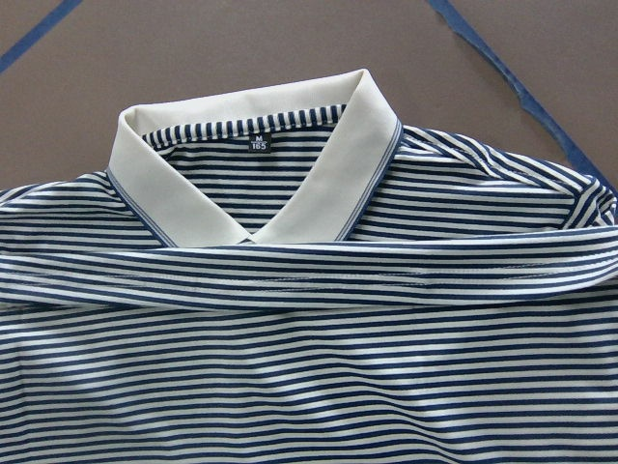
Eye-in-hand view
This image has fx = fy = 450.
The photo places the point at (166,367) at a depth of 0.287 metres.
Judging by eye, the point at (103,81) is 0.308 metres from the camera.
The camera sees the point at (17,194) at a depth of 0.301 metres.
Seen from the camera, the point at (357,433) lies at a depth of 0.273 metres.
The camera is separated from the point at (155,248) by 0.285 metres.
The camera sees the point at (566,409) at a depth of 0.261 metres.
